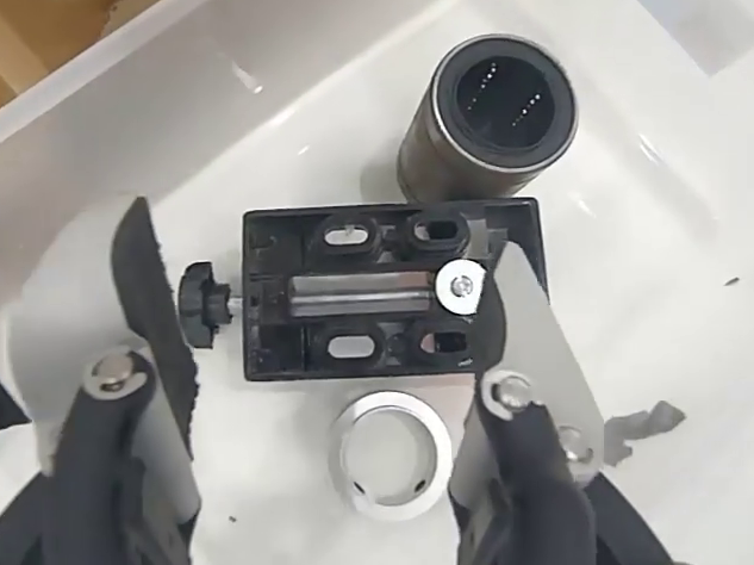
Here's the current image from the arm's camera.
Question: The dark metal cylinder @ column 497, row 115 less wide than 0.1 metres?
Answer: Yes

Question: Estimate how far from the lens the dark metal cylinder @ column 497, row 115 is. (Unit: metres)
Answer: Roughly 0.198 metres

